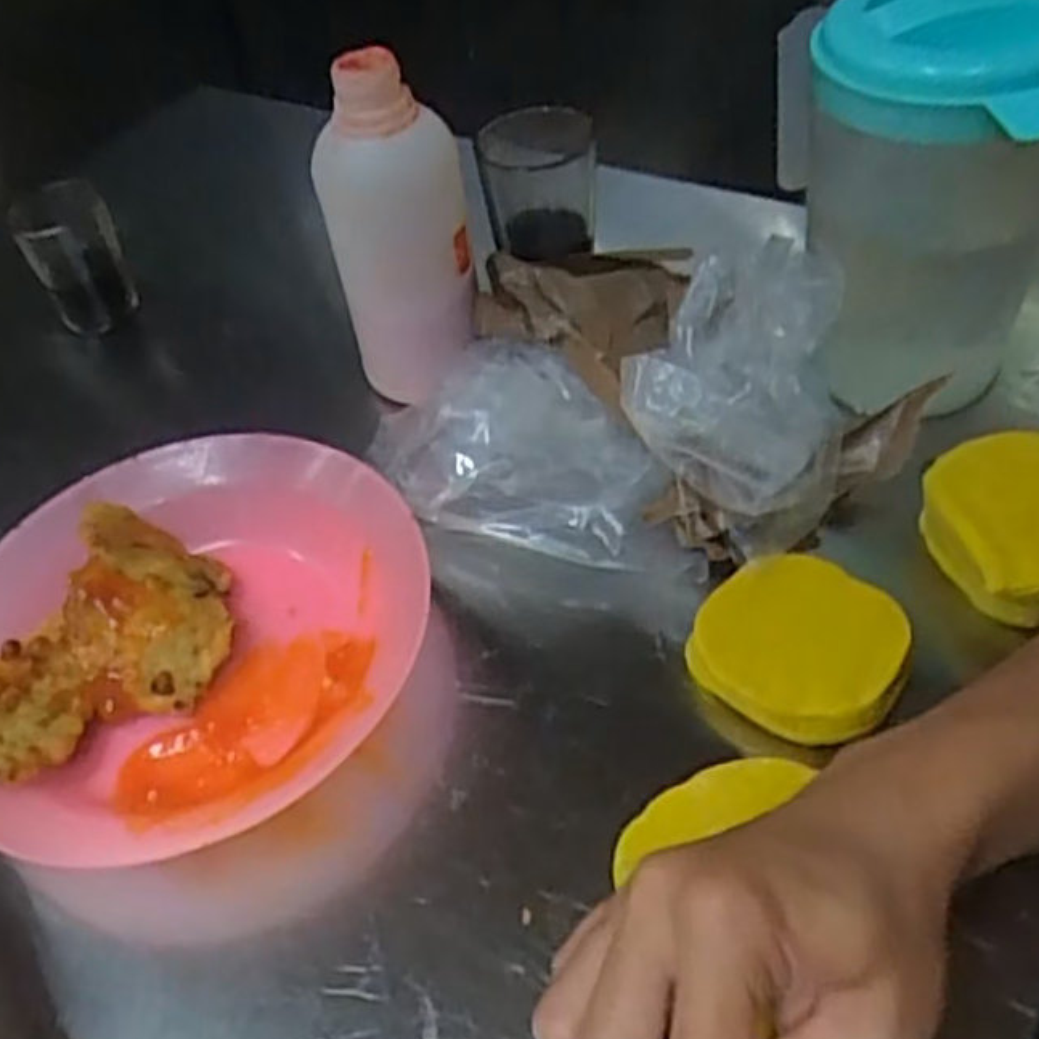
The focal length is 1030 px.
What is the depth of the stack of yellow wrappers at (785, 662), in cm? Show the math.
Edge pixels: (706, 598), (895, 702)
True span ≈ 8.7 cm
Span in the image = √((895 − 706)² + (702 − 598)²) = 216 px
Depth = focal length × true span / span in the image = 1030 × 8.7 / 216 = 41.5 cm
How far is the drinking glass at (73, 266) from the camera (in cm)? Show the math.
Edge pixels: (39, 187), (118, 324)
True span ≈ 10.0 cm
Span in the image = √((118 − 39)² + (324 − 187)²) = 158 px
Depth = focal length × true span / span in the image = 1030 × 10.0 / 158 = 65.2 cm
